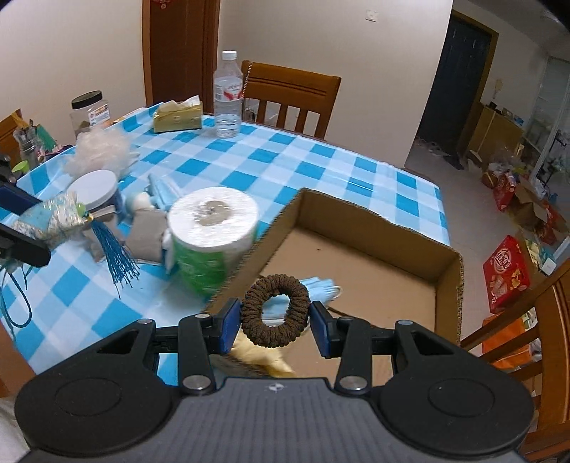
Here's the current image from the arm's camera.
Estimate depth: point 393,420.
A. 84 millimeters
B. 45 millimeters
B
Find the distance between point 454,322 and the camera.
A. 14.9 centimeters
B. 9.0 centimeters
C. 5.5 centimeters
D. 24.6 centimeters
D
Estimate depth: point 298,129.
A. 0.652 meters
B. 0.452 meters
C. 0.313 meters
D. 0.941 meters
D
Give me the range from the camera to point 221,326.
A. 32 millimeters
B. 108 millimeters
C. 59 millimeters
B
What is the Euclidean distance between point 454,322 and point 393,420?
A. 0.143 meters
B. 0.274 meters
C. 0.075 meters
B
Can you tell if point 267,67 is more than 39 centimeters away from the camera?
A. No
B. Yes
B
